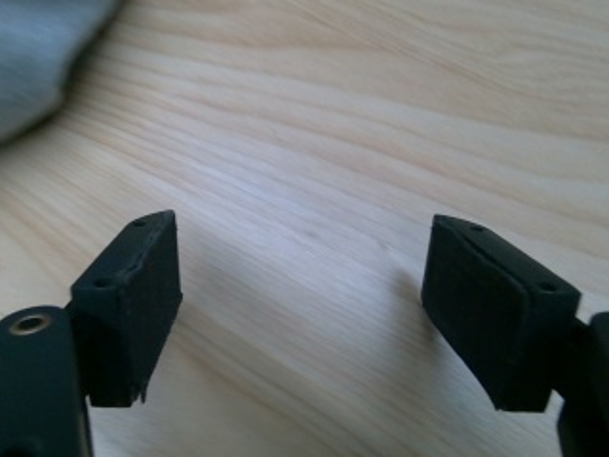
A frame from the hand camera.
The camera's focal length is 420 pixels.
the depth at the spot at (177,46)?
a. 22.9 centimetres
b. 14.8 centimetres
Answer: b.
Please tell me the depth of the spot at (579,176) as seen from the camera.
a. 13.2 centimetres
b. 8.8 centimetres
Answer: a.
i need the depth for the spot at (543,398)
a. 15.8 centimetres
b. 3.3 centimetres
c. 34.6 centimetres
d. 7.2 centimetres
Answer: d.
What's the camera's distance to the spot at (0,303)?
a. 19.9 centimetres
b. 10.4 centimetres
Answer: b.
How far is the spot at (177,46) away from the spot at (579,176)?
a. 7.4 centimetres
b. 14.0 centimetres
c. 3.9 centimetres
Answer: b.
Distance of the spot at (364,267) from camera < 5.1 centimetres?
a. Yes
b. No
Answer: b.
